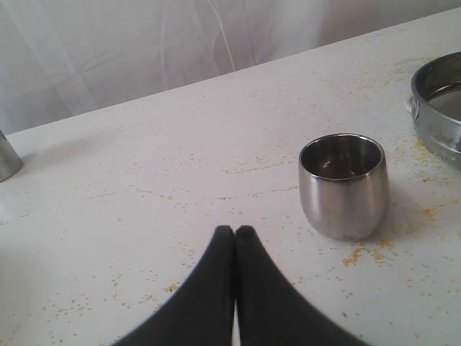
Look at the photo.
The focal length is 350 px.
- What's the small steel cup at pixel (343, 171)'s width?
- 7.0cm
- Give me the depth of the small steel cup at pixel (343, 171).
- 32.5cm
